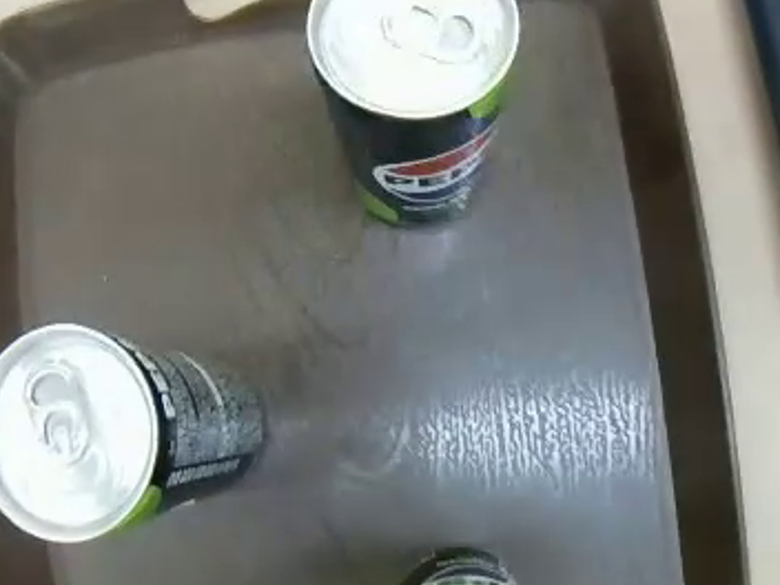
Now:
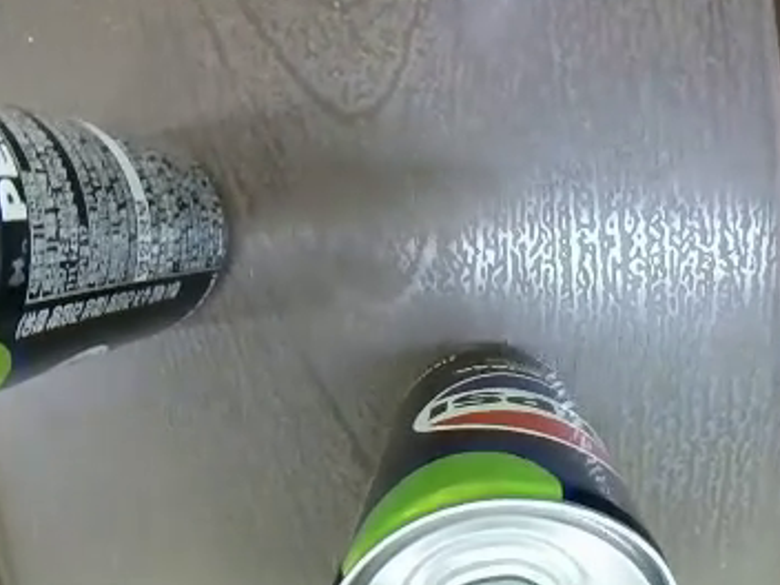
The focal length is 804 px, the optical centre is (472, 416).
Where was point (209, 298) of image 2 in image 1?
[252, 470]
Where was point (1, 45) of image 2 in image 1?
[86, 282]
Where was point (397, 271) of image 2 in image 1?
[383, 449]
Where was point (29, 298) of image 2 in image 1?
[175, 463]
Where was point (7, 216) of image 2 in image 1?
[168, 415]
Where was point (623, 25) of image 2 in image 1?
[531, 266]
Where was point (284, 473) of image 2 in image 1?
out of view
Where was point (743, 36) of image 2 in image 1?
[617, 264]
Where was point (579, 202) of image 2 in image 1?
[507, 394]
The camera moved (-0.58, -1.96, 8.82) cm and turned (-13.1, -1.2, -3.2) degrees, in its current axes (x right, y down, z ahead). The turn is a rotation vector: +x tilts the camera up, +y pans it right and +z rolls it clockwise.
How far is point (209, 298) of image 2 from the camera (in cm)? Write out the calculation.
In image 1: (252, 470)
Lens distortion: too large to triangulate
Estimated depth ≈ 20.9 cm
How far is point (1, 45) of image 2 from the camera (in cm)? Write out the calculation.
In image 1: (86, 282)
Lens distortion: too large to triangulate
Estimated depth ≈ 18.9 cm
